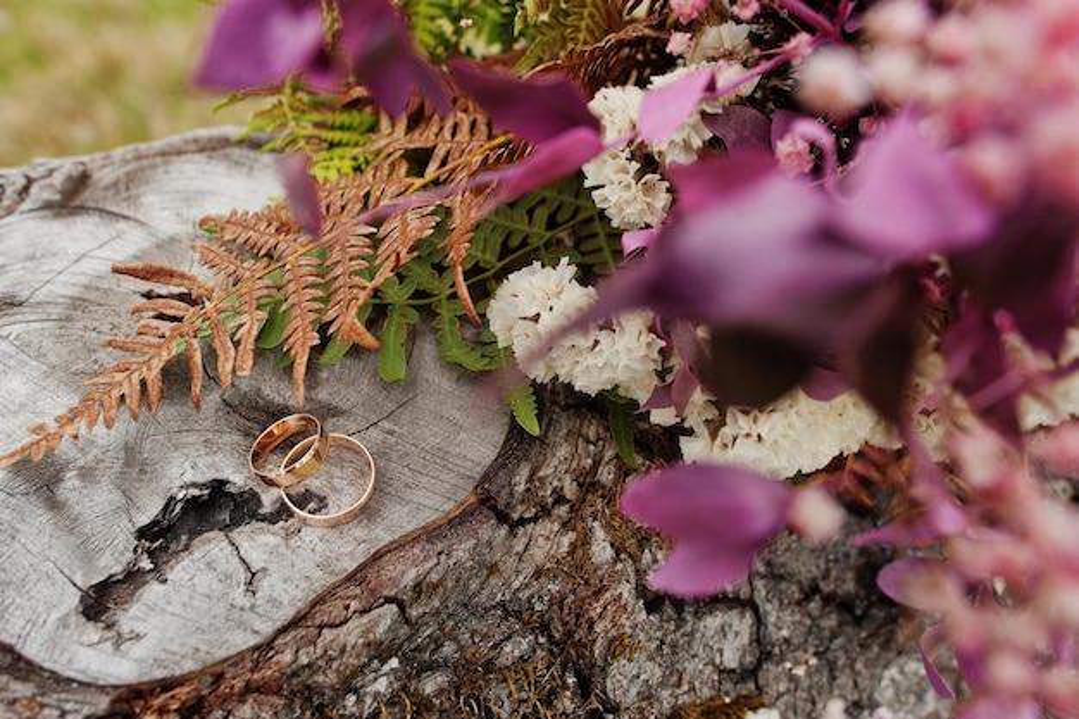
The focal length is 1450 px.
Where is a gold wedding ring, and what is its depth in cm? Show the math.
Position in the image: (345, 511)
Endpoints: (324, 526), (335, 433)
Apparent size = √((335 − 324)² + (526 − 433)²) = 94 px
True size ≈ 2.2 cm
Depth = focal length × true size / apparent size = 1450 × 2.2 / 94 = 33.9 cm
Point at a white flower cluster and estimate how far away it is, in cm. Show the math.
Position in the image: (790, 435)
Endpoints: (683, 449), (885, 423)
Apparent size = √((885 − 683)² + (449 − 423)²) = 204 px
True size ≈ 4.5 cm
Depth = focal length × true size / apparent size = 1450 × 4.5 / 204 = 32.0 cm
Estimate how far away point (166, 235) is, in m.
0.37
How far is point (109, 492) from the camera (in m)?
0.33
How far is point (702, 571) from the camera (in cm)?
24.2
